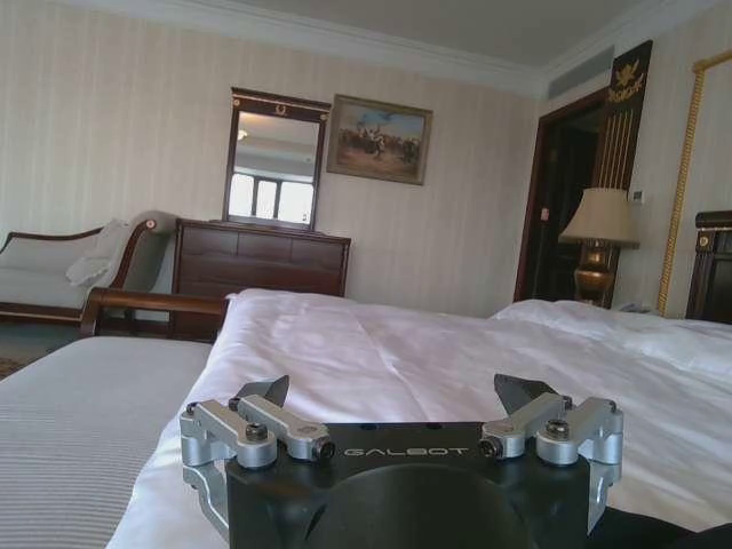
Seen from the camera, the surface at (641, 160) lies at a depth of 2.69 m.
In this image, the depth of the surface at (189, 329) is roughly 2.92 m.
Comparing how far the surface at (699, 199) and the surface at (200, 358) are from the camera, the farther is the surface at (699, 199).
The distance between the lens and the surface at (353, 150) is 3.58 m.
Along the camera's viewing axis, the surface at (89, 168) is 3.24 m out.
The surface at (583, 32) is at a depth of 3.14 m.
